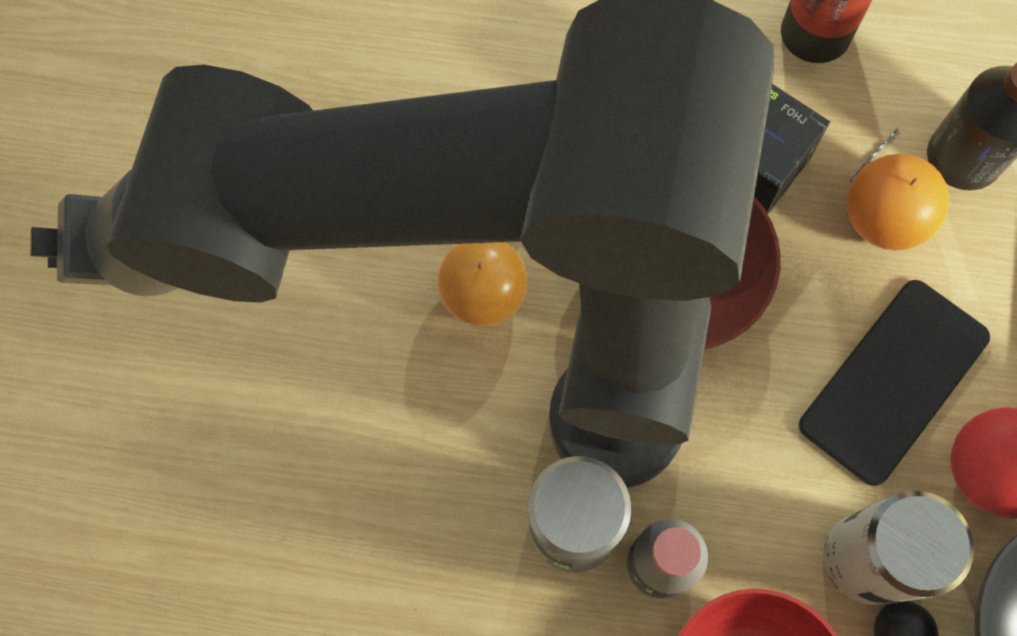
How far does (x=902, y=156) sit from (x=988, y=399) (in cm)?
19.6

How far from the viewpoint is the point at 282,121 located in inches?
18.38

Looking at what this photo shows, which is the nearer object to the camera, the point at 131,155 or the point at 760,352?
the point at 760,352

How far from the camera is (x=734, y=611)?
0.781 m

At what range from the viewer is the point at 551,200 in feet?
1.206

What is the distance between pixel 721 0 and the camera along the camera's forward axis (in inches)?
37.26

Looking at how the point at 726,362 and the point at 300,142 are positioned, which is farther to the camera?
the point at 726,362

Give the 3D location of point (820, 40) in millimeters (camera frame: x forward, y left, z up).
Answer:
(893, -252, 225)

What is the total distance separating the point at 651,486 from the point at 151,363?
1.314ft

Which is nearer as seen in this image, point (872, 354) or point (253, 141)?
point (253, 141)

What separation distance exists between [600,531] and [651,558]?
4.6cm

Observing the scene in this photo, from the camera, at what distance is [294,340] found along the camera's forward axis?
86.9cm

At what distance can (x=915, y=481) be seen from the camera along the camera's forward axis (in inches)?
32.41

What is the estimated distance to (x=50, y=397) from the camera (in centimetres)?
86.1

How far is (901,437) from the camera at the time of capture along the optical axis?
2.706ft

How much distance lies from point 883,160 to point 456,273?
33.5 centimetres

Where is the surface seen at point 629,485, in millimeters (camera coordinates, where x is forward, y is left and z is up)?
(813, -89, -123)
